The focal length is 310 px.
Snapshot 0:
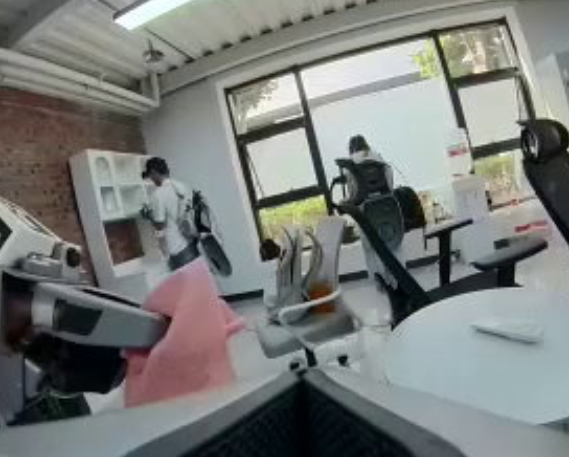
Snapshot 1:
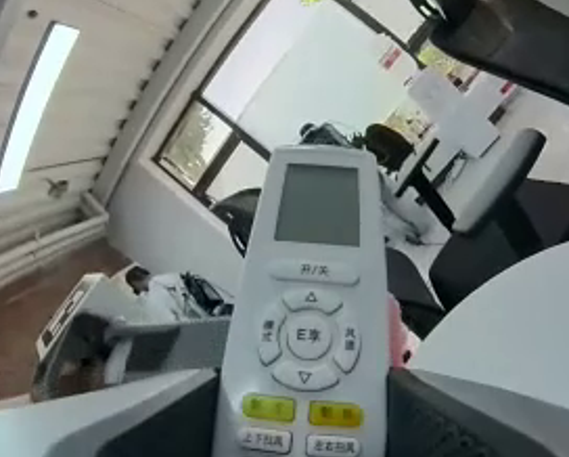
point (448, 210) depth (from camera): 1.0 m
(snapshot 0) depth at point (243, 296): 3.7 m
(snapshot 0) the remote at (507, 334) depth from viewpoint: 0.5 m
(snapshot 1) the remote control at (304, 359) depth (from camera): 0.1 m
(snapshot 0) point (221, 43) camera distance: 3.1 m
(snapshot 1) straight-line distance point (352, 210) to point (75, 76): 2.8 m
